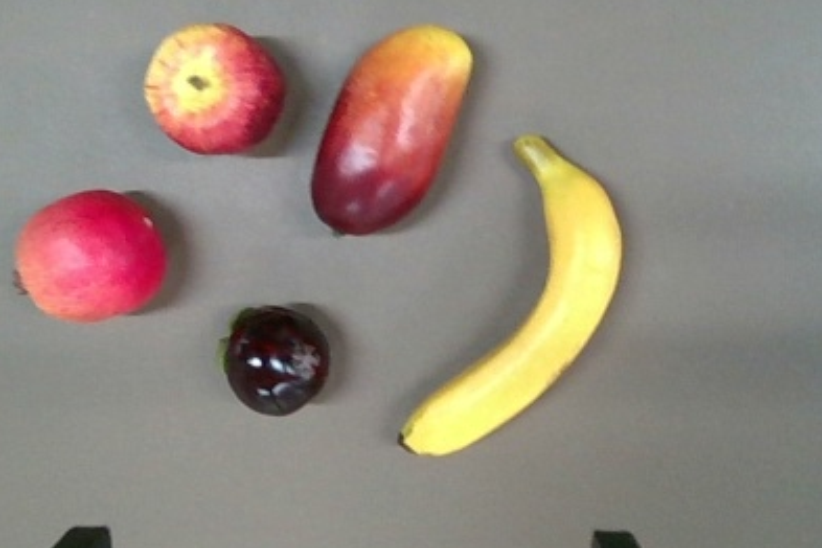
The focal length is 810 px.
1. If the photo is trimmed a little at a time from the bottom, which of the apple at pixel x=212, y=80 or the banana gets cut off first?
the banana
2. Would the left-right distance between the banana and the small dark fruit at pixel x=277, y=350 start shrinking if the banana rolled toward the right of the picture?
no
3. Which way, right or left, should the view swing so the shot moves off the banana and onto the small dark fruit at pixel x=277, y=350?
left
